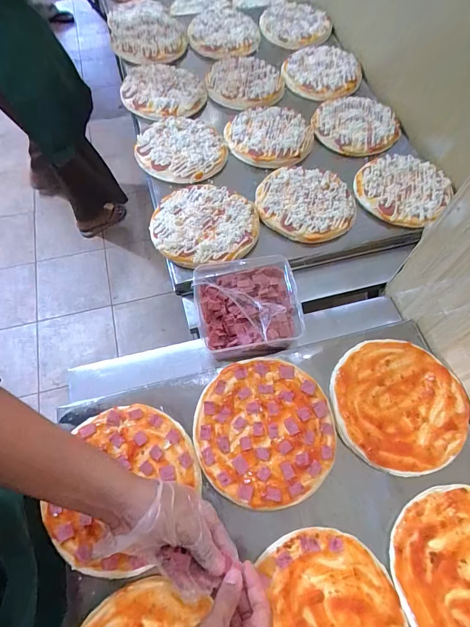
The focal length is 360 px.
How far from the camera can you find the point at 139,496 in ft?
1.187

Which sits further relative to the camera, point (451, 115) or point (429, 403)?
point (451, 115)

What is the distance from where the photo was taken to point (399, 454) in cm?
51.2

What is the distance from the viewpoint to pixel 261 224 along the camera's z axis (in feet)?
2.295

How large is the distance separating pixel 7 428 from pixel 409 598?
19.84 inches

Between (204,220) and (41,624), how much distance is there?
65.6 centimetres

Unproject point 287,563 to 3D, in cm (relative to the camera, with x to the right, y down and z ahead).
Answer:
(6.7, 31.6, 45.2)

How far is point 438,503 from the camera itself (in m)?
0.486

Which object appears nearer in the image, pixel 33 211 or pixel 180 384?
pixel 180 384

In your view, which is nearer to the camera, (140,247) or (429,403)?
(429,403)

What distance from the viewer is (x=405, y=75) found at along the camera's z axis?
867 mm

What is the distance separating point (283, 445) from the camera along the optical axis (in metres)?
0.512

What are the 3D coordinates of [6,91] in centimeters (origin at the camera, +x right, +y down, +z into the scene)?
(-66.8, -64.9, 104.6)

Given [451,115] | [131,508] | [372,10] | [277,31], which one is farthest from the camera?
[277,31]

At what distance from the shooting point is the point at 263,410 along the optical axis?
20.91 inches

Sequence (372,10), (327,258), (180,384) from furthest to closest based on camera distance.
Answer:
(372,10) > (327,258) > (180,384)

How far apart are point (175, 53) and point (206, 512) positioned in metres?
1.134

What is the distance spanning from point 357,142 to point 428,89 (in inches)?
7.74

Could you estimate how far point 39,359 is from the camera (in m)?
1.398

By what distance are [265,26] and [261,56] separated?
0.143 m

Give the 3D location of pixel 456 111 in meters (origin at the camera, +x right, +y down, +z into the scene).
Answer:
(0.483, -0.440, 0.779)

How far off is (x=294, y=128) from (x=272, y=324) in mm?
510

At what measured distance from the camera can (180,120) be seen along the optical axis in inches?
32.69
